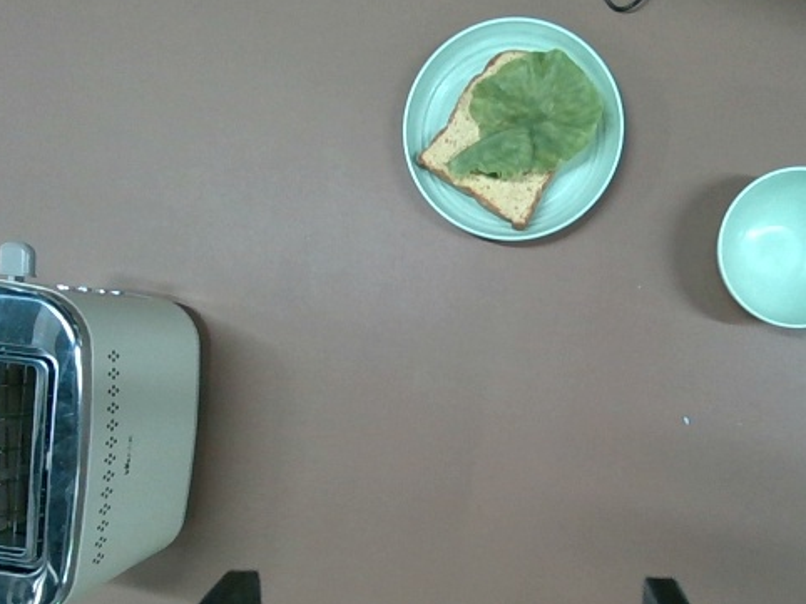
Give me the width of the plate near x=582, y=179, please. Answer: approx. 200 mm
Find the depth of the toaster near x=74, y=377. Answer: approx. 463 mm
